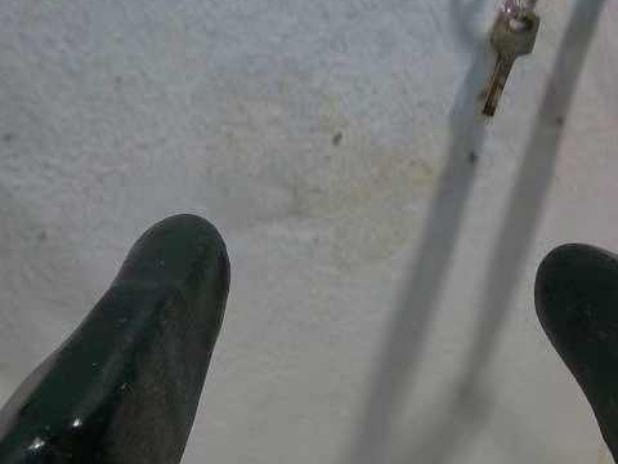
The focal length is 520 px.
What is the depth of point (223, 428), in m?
0.22
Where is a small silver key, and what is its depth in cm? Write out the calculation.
Position in the image: (514, 32)
Opposite edges: (490, 116), (521, 7)
Apparent size = √((521 − 490)² + (116 − 7)²) = 113 px
Actual size ≈ 4.3 cm
Distance = focal length × actual size ÷ apparent size = 520 × 4.3 ÷ 113 = 19.8 cm
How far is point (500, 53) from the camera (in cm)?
20.8
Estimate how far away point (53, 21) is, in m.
0.13
